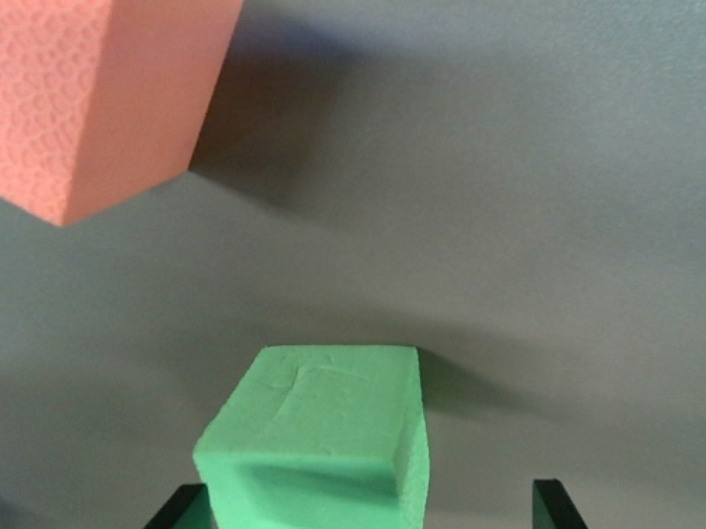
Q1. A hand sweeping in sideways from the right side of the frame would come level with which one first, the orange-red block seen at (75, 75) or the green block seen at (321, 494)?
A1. the green block

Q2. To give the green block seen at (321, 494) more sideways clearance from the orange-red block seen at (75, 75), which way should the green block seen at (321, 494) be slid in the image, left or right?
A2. right

